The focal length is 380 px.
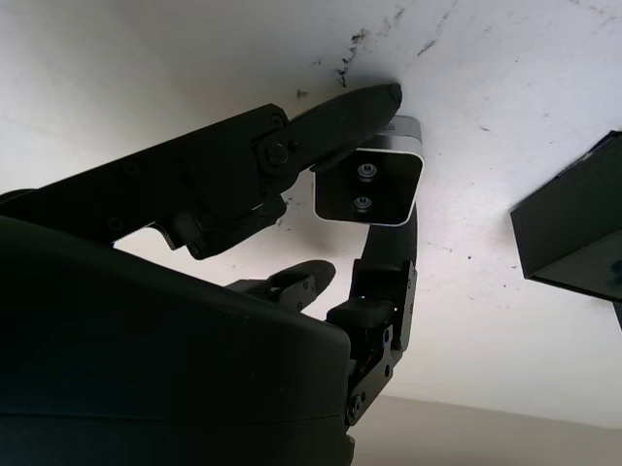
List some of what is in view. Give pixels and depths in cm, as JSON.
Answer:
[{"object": "box", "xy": [574, 234], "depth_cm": 15.1}]

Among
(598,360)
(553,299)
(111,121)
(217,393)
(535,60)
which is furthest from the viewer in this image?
(598,360)

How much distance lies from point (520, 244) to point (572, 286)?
0.029 m

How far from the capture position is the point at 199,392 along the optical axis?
2.41 inches

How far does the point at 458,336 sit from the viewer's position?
0.371 m

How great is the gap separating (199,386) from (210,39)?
116 mm

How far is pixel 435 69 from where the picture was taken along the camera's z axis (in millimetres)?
132

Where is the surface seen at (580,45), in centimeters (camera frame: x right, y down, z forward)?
(8.3, -6.0, 12.0)

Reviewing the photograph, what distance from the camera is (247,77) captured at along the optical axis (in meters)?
0.142

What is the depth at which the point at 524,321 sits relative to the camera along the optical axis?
1.057 feet

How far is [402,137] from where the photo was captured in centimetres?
13.2

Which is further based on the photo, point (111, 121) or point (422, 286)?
point (422, 286)

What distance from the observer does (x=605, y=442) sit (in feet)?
2.386

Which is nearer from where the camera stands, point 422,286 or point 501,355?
point 422,286

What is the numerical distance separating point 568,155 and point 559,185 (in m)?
0.014

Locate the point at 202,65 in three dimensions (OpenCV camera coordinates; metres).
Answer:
(-0.043, -0.062, 0.140)

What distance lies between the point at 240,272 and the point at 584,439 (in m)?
0.801

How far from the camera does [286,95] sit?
14.8cm
